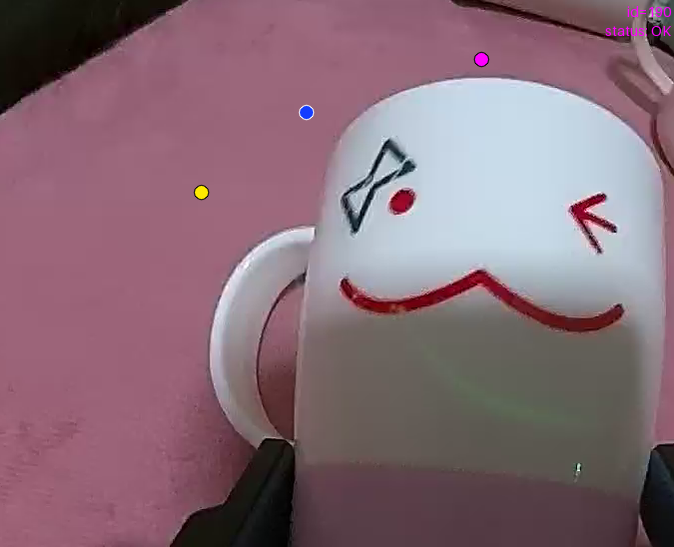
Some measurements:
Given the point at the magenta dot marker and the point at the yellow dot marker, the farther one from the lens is the point at the magenta dot marker.
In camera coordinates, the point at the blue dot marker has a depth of 23 cm.
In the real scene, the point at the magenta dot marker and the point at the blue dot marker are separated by 10 cm, point to point.
